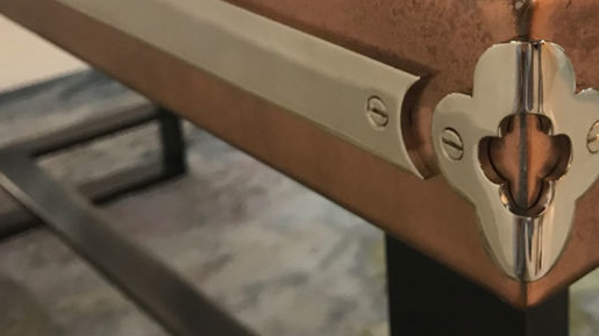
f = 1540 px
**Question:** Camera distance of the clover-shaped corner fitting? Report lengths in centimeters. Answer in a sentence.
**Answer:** Its depth is about 51.5 centimeters.

